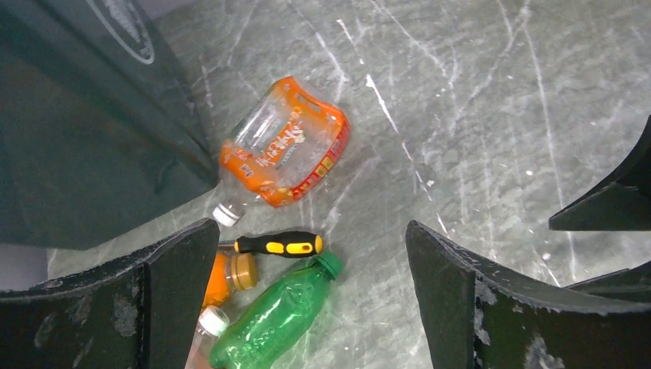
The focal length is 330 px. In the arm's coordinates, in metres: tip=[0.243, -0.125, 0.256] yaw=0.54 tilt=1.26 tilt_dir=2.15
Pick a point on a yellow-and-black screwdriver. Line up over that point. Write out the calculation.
Yellow-and-black screwdriver: pixel (295, 244)
Spot straight below the gripper: (349, 279)
Gap right in the image ≈ -0.058 m
Gap up in the image ≈ 0.036 m
Image right, in the arm's axes = (cos(yaw), sin(yaw)) = (cos(0.54), sin(0.54)) = (0.858, 0.514)
Image up, in the arm's axes = (-sin(yaw), cos(yaw)) = (-0.514, 0.858)
Move = gap right × image right + gap up × image up = -0.058 × (0.858, 0.514) + 0.036 × (-0.514, 0.858) = (-0.068, 0.001) m
Goal = tip + move = (0.243, -0.125) + (-0.068, 0.001) = (0.175, -0.124) m
Length of the move = √((-0.068)² + 0.001²) = 0.068 m
Already lined up (within 0.02 m)? 0.068 ≥ 0.02, so no
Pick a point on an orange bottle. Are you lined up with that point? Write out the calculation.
Orange bottle: pixel (233, 274)
Spot straight below the gripper: (349, 279)
Gap right in the image ≈ -0.122 m
Gap up in the image ≈ 0.002 m
Image right, in the arm's axes = (cos(yaw), sin(yaw)) = (cos(0.54), sin(0.54)) = (0.858, 0.514)
Image up, in the arm's axes = (-sin(yaw), cos(yaw)) = (-0.514, 0.858)
Move = gap right × image right + gap up × image up = -0.122 × (0.858, 0.514) + 0.002 × (-0.514, 0.858) = (-0.106, -0.061) m
Goal = tip + move = (0.243, -0.125) + (-0.106, -0.061) = (0.137, -0.186) m
Length of the move = √((-0.106)² + (-0.061)²) = 0.122 m
Lined up (within 0.02 m)? 0.122 ≥ 0.02, so no
